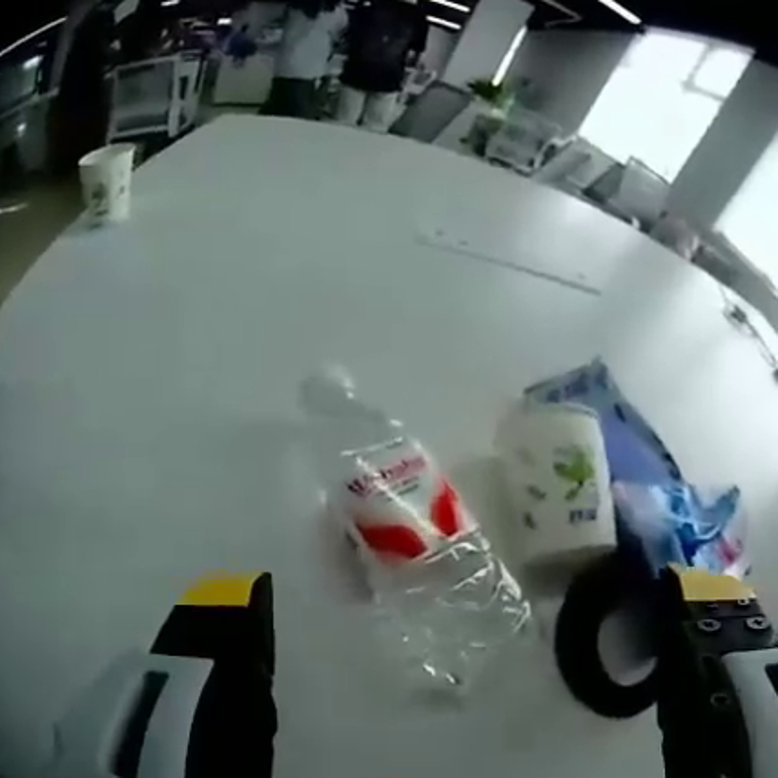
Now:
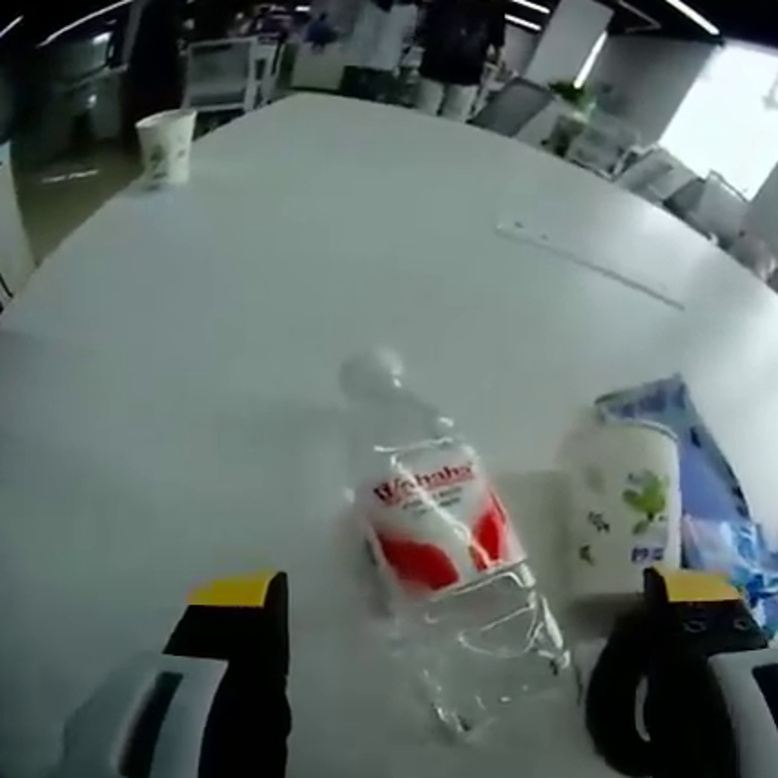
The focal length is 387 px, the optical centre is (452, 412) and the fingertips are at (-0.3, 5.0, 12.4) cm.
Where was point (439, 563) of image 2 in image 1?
[409, 539]
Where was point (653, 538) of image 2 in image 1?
[585, 501]
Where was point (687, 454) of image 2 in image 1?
[612, 428]
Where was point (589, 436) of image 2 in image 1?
[518, 421]
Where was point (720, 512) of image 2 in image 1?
[651, 476]
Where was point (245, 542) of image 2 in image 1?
[227, 546]
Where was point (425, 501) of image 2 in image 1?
[387, 492]
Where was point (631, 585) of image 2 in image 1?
[573, 543]
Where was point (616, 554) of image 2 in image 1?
[555, 518]
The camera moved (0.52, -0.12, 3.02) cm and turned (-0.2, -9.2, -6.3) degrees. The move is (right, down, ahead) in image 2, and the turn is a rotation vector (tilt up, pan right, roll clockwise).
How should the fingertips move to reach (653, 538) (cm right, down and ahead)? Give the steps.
In image 1: (585, 501)
Lens distortion: too large to triangulate
Depth by eye ~ 14.8 cm
Right of the camera ~ 8.8 cm
Down from the camera ~ 5.6 cm
Offset = (right, down, depth) - fingertips = (8.8, 5.6, 14.8) - (-0.3, 5.0, 12.4) = (9.1, 0.6, 2.4) cm
Between the fingers? no
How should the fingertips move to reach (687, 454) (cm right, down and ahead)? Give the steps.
In image 1: (612, 428)
Lens distortion: too large to triangulate
Depth by eye ~ 26.3 cm
Right of the camera ~ 18.5 cm
Down from the camera ~ 3.3 cm
Offset = (right, down, depth) - fingertips = (18.5, 3.3, 26.3) - (-0.3, 5.0, 12.4) = (18.8, -1.7, 13.9) cm
Between the fingers? no
